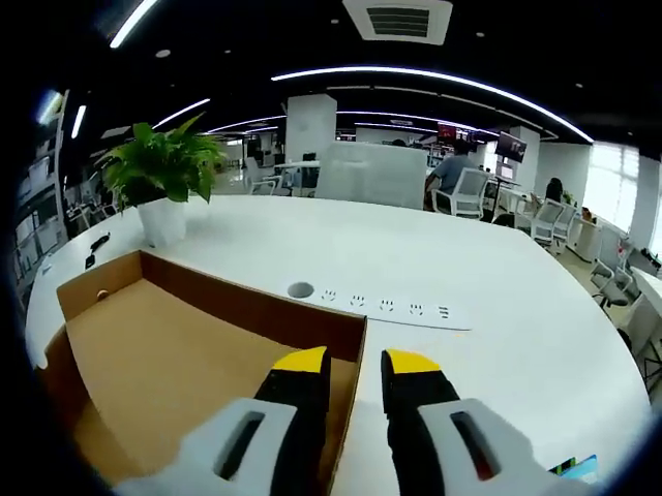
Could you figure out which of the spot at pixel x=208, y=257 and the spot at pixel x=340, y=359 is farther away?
the spot at pixel x=208, y=257

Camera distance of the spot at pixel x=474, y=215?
2.19 metres

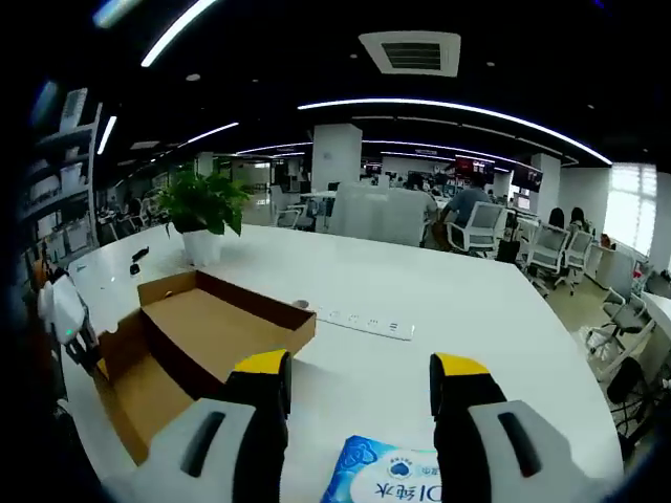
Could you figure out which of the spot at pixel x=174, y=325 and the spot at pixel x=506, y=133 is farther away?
the spot at pixel x=506, y=133

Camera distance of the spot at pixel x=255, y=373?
0.08 metres

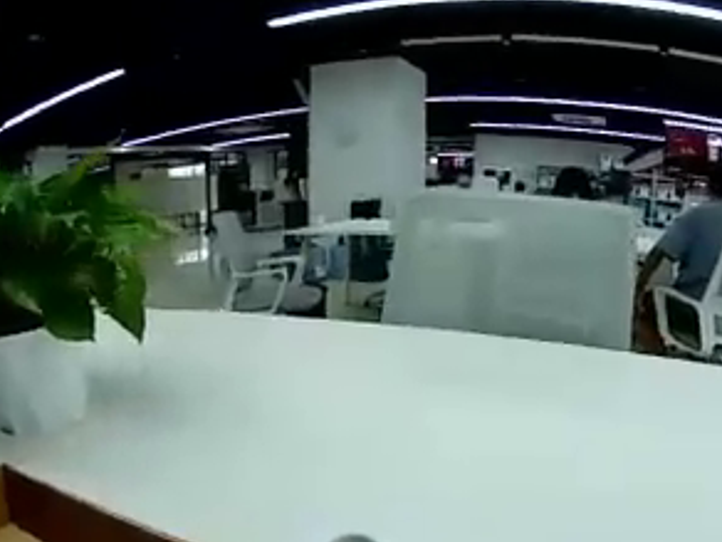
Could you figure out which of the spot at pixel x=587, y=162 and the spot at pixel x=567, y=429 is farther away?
the spot at pixel x=587, y=162

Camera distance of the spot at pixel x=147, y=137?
5.51 metres

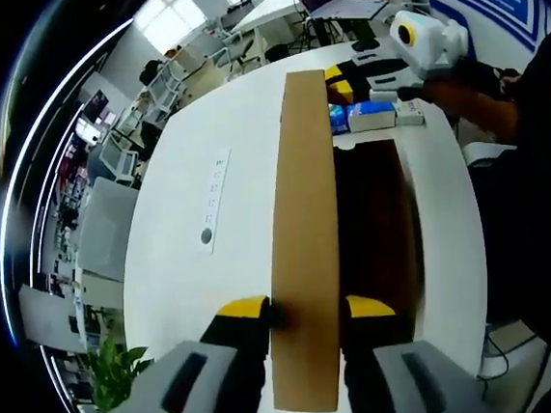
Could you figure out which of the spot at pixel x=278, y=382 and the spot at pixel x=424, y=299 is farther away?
the spot at pixel x=424, y=299

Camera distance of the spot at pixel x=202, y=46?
1.90 metres

